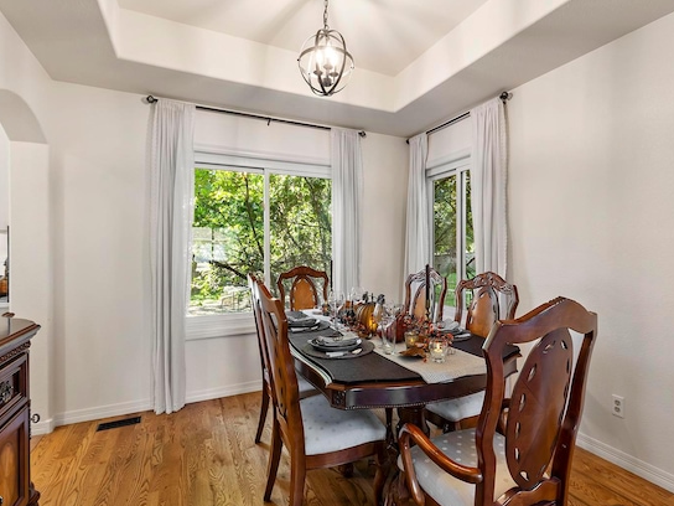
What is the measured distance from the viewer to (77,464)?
8.00 feet

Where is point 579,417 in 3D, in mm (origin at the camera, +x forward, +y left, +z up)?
(1254, -816, -552)

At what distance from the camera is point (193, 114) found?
3.37 meters

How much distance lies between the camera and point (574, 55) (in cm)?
253

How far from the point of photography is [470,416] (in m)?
2.03

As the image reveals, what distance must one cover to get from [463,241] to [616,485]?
218 cm

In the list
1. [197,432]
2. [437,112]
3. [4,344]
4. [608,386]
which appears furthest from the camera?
[437,112]

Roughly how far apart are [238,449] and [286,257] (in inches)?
72.6

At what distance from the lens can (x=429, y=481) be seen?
132cm

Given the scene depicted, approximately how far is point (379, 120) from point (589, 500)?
3342mm

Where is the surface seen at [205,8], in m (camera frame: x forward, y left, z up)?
(2.71, 0.90, 1.68)

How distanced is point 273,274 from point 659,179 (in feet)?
10.1

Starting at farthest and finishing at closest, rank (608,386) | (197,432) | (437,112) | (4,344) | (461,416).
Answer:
(437,112), (197,432), (608,386), (461,416), (4,344)

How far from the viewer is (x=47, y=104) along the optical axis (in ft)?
9.71

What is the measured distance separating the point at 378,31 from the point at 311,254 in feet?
6.85

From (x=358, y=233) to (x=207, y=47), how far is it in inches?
81.0

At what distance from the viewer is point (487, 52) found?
2545 mm

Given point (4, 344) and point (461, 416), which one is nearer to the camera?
point (4, 344)

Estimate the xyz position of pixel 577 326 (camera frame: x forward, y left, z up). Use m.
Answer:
(1.13, -0.73, -0.22)

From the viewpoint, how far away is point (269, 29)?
2.94 m

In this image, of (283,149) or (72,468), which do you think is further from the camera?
(283,149)

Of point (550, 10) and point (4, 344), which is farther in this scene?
point (550, 10)

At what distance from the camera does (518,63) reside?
2.66 metres
